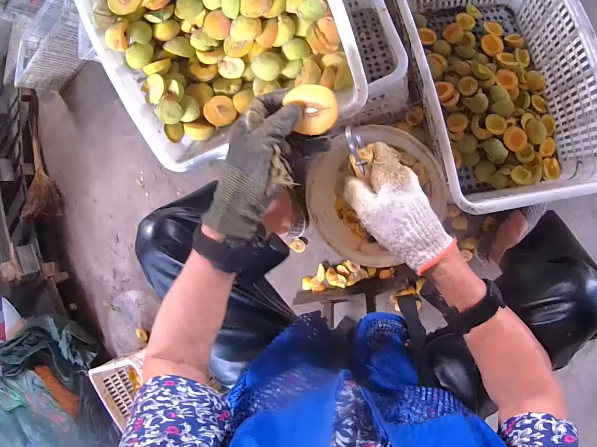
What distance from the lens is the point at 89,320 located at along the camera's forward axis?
3.951ft

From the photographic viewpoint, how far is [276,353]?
1.351 ft

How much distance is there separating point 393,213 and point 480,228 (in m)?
0.508

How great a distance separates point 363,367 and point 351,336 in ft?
0.159

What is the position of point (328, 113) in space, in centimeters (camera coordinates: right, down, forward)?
(3.0, -11.3, 31.1)

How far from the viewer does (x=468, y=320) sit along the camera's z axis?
27.3cm

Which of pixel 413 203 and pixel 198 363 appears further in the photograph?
pixel 198 363

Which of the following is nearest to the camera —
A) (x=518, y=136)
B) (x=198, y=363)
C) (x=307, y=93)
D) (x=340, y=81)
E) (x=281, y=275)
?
(x=307, y=93)

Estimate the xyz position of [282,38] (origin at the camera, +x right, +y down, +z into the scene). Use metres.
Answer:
(-0.030, -0.291, 0.445)

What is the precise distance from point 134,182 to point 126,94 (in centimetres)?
64.7

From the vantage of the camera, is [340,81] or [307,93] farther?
[340,81]

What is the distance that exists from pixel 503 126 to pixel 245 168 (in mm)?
554

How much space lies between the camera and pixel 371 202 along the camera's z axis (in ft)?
0.954

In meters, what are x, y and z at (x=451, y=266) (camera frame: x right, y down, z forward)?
(0.141, 0.040, 0.269)

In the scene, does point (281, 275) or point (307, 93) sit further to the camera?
point (281, 275)

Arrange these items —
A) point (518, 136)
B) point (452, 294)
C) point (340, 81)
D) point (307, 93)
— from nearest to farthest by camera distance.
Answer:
1. point (452, 294)
2. point (307, 93)
3. point (340, 81)
4. point (518, 136)

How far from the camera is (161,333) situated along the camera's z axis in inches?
12.36

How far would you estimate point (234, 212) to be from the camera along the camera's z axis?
307 mm

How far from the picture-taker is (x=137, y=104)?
1.483 feet

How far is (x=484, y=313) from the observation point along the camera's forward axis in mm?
266

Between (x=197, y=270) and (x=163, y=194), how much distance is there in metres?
0.728

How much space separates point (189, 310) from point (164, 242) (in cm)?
14.1

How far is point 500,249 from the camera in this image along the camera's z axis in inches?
22.20
